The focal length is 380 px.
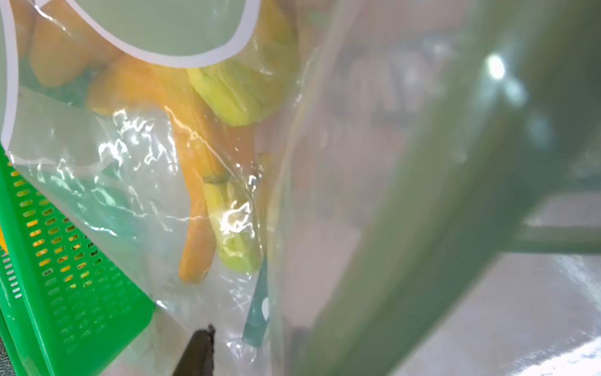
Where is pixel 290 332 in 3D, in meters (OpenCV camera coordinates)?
(-0.007, 0.059, 0.179)

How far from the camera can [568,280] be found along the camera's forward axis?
13.1cm

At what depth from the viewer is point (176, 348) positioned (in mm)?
344

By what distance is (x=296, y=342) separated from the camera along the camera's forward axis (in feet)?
0.574

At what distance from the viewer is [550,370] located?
0.472ft

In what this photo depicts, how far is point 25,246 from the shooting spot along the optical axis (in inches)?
9.82

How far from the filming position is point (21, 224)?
0.248 m

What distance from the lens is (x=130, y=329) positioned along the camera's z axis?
0.328 metres

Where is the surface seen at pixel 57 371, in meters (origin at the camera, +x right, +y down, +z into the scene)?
(-0.176, 0.123, 0.264)

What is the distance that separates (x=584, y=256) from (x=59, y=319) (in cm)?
30.7

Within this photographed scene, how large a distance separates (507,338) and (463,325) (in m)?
0.014

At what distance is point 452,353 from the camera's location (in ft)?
0.542

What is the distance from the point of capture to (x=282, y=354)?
175mm

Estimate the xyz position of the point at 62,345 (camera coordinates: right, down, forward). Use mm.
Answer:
(-178, 108, 270)
